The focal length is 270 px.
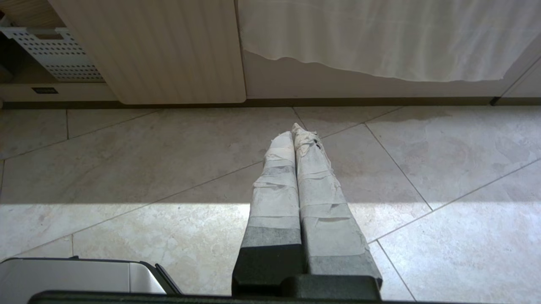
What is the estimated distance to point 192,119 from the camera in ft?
2.93

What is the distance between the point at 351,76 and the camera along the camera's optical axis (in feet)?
2.58

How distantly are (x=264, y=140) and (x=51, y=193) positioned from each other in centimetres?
63.3

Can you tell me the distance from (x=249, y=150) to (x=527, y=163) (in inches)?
32.35

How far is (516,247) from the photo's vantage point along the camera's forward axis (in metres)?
0.66

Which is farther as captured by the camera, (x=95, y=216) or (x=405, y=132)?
(x=405, y=132)

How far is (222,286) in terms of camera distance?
62.4 centimetres

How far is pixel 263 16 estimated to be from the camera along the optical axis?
61.9 centimetres

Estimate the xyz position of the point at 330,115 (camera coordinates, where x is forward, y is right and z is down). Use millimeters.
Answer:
(890, 195, -129)

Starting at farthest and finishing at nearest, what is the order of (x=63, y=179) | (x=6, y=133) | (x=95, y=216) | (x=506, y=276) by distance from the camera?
(x=6, y=133), (x=63, y=179), (x=95, y=216), (x=506, y=276)

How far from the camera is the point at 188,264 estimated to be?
651 millimetres

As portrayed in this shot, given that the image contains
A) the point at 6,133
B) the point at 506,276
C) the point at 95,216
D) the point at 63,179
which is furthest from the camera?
the point at 6,133

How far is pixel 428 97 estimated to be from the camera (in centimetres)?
86.7

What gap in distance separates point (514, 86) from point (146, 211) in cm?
115.5

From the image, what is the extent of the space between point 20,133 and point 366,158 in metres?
1.11

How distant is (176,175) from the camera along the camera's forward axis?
785 millimetres

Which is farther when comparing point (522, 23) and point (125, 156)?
point (125, 156)

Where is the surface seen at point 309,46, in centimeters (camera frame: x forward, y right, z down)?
(68.6, 9.7, -27.6)

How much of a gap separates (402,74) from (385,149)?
220 mm

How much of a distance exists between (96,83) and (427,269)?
1059mm

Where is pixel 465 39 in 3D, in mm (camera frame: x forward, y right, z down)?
(660, 483, -287)

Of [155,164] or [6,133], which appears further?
[6,133]

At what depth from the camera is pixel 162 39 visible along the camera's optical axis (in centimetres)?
67.0
